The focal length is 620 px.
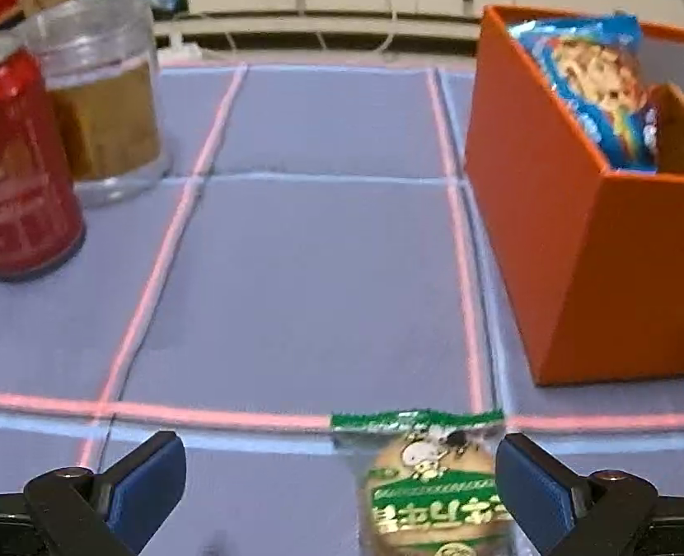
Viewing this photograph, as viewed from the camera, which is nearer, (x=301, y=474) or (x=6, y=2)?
(x=301, y=474)

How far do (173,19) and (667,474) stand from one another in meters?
1.51

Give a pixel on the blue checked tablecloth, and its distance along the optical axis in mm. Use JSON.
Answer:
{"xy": [301, 293], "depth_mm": 278}

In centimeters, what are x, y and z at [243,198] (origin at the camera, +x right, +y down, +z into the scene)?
(-5.4, -4.4, 33.3)

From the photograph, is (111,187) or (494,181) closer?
(494,181)

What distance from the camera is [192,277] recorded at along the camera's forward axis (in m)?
0.29

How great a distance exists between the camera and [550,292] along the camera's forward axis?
0.22 meters

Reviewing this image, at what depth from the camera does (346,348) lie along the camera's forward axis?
254mm

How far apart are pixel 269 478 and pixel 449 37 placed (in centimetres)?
141.5

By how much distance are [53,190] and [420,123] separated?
0.771 ft

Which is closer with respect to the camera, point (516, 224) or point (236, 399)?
point (236, 399)

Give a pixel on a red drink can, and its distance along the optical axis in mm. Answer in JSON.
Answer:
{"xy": [0, 157], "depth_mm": 240}

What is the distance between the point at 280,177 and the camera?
34.8 centimetres

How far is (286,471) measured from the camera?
211 millimetres

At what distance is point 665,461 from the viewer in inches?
8.22

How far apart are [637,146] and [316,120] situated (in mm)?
222

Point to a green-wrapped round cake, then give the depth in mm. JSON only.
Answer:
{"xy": [437, 499], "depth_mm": 181}

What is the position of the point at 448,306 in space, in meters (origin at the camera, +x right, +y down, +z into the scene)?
(0.048, 0.012, 0.272)

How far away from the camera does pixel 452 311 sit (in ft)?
0.89

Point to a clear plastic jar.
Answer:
(103, 95)

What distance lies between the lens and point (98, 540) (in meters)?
0.07

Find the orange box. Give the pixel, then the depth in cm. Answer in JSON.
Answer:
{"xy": [663, 268], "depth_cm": 19.3}
